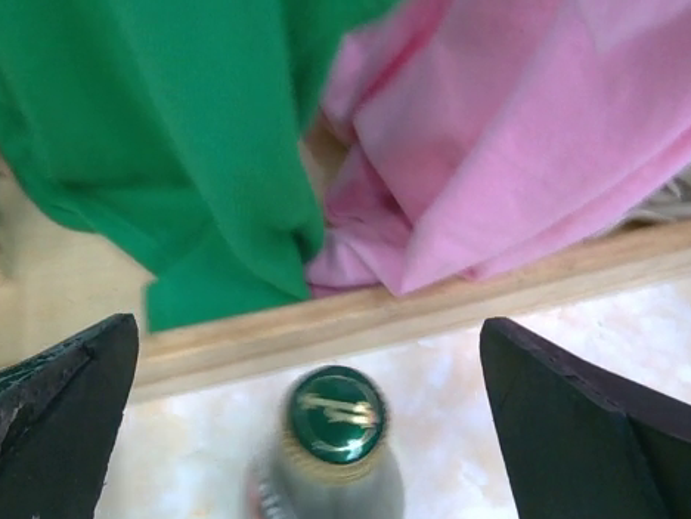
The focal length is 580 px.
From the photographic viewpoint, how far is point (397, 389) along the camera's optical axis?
1.116 ft

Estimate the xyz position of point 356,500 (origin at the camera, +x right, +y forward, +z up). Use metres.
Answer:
(0.003, 0.167, -0.069)

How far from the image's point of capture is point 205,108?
0.183 meters

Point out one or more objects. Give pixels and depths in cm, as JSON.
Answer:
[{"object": "beverage bottle", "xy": [328, 509], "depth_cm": 16.7}]

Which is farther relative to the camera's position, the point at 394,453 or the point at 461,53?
the point at 394,453

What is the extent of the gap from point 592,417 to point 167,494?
0.862 ft

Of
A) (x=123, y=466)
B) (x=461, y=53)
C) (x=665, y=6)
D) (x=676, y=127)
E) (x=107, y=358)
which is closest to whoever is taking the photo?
(x=107, y=358)

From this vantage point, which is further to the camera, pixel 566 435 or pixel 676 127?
pixel 676 127

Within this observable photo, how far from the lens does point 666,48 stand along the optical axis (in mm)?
172

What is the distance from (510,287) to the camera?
0.329m

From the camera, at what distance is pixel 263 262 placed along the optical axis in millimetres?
271

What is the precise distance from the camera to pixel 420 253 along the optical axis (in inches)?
10.60

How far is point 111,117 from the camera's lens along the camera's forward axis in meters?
0.306

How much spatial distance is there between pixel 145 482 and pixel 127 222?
15.7 centimetres

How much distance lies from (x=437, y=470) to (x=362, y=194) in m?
0.173

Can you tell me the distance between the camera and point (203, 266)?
13.18 inches

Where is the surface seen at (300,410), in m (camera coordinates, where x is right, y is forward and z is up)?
(-0.011, 0.139, -0.036)

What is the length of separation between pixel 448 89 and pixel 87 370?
0.694 feet
